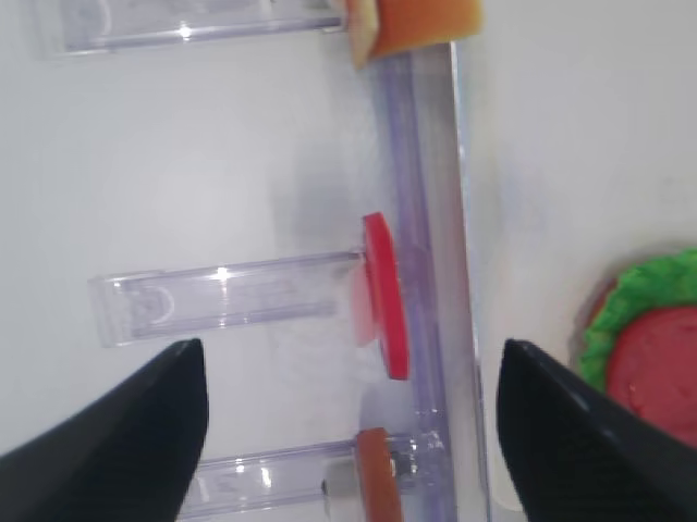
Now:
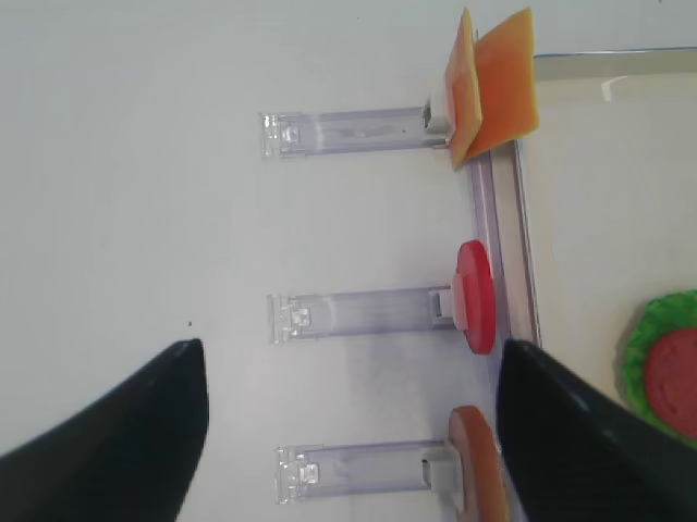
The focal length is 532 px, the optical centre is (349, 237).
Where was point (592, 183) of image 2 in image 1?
[570, 88]
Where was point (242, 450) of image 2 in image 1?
hidden
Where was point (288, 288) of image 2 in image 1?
[121, 266]
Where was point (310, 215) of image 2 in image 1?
[142, 155]
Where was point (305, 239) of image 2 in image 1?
[138, 193]
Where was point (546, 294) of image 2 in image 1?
[488, 255]
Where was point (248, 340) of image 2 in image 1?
[74, 340]
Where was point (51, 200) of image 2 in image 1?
out of view
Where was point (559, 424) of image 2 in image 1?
on the gripper
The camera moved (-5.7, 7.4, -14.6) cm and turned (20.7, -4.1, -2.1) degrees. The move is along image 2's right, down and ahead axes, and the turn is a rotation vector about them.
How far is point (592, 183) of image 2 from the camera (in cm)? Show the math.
In image 1: (570, 88)
Lens distortion: small
Without the rotation = (570, 88) rotated by (-20.7, 4.1, 2.1) degrees = (610, 291)
Parallax in y = 291 - 183 = 108 px
Pixels from centre = 291 - 237 = 54 px
Depth = (focal length * move down - pixels from centre * move ahead) / parallax = (532 * 7.4 - 54 * (-14.6)) / 108 = (3936.8 - (-788.4)) / 108 = 4725.2 / 108 = 43.8 cm
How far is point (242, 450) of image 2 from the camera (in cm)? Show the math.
In image 1: hidden, so can't triangulate
Depth ≈ 39.9 cm
